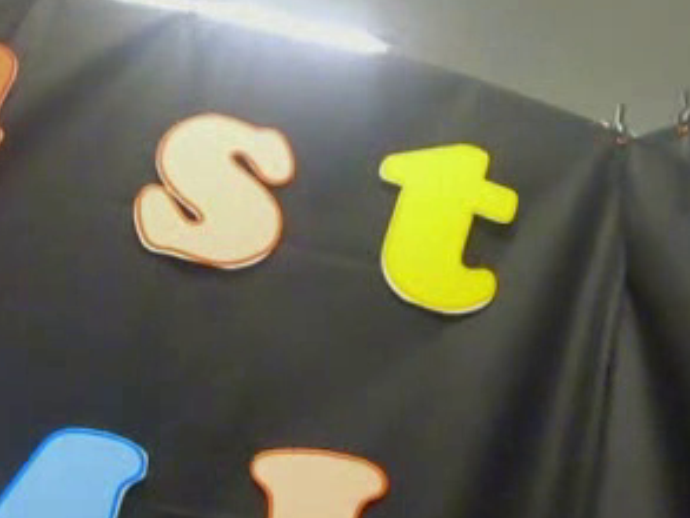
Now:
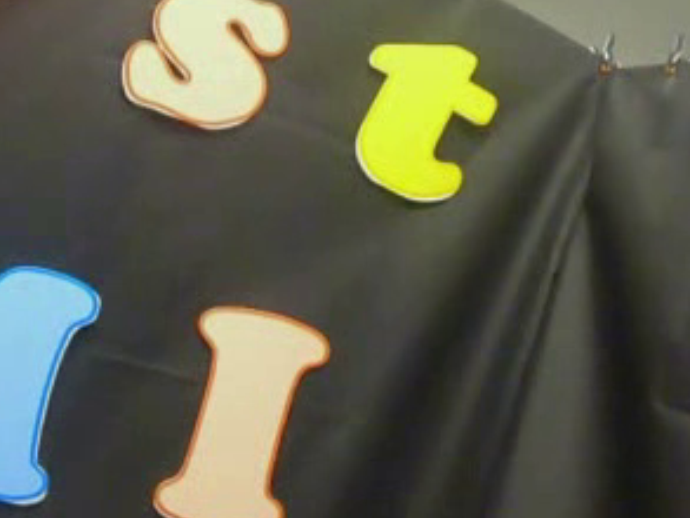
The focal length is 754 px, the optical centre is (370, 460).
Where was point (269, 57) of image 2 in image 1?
[278, 185]
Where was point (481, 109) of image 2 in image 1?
[502, 207]
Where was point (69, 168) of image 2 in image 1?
[97, 323]
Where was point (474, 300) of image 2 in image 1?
[529, 408]
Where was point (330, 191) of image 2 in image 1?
[364, 317]
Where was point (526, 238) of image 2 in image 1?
[572, 335]
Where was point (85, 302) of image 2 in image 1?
[133, 459]
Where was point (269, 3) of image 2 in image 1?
[268, 129]
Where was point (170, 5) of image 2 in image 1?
[171, 144]
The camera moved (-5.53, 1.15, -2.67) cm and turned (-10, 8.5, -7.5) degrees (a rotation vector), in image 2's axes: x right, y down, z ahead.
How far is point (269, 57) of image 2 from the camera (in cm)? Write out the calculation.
Match in image 1: (278, 185)
Lens distortion: too large to triangulate
Depth ≈ 82.6 cm
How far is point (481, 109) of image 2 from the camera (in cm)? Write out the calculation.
Match in image 1: (502, 207)
Lens distortion: too large to triangulate
Depth ≈ 97.1 cm
